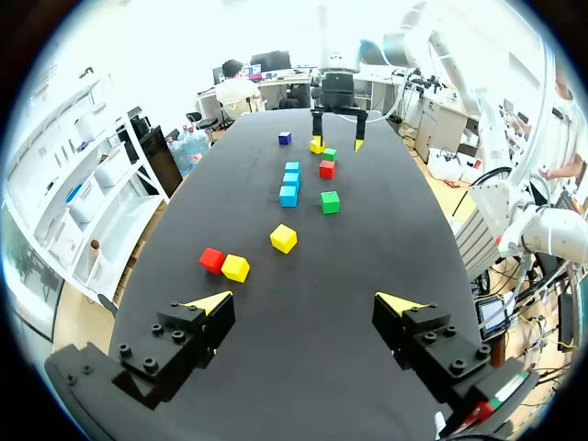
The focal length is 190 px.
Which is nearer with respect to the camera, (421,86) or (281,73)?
(421,86)

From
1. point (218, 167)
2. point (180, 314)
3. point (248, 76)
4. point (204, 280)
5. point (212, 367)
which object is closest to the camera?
point (180, 314)

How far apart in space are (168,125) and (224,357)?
2.756m

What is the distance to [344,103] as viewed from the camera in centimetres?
33.8

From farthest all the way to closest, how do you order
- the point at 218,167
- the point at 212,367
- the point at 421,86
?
the point at 421,86, the point at 218,167, the point at 212,367

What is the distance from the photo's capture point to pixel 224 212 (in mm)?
388

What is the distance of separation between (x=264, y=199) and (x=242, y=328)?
263 mm

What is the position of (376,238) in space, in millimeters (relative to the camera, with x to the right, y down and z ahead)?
(130, 24, 325)

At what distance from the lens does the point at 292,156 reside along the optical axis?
1.695ft

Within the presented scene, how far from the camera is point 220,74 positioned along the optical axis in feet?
7.551

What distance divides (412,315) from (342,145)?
1.851 ft

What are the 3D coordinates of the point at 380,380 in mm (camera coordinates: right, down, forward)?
(101, 202, 174)

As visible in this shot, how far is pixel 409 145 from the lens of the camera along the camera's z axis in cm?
207.4

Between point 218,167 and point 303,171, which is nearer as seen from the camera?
point 303,171

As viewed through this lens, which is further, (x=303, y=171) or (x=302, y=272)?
(x=303, y=171)

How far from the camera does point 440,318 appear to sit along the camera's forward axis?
0.059 m

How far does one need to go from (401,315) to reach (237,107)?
7.714ft

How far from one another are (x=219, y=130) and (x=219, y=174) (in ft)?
8.926

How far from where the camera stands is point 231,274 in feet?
0.887

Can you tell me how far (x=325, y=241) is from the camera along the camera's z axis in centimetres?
32.9

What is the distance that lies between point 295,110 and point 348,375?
0.983m

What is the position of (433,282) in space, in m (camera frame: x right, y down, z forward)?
(0.215, 0.095, 0.257)

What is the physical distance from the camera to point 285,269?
0.976 ft
